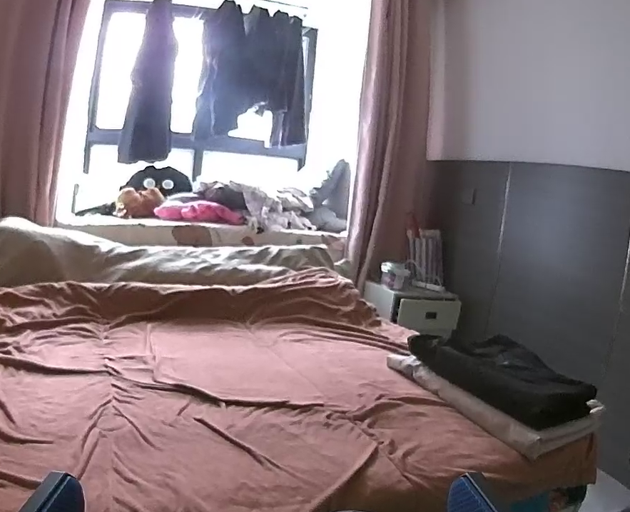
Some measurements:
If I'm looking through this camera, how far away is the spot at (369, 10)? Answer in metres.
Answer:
2.24 m
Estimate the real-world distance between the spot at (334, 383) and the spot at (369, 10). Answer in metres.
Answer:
2.23 m
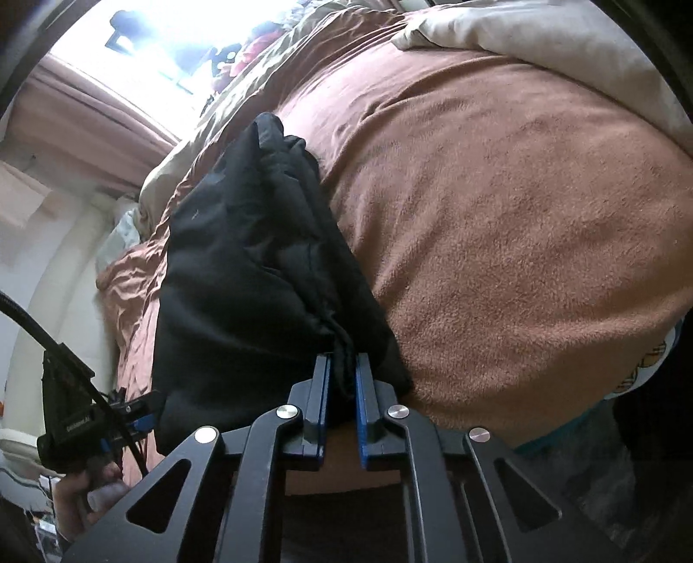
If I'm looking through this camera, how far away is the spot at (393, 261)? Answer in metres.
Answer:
0.15 m
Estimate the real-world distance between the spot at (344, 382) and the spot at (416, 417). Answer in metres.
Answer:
0.04 m
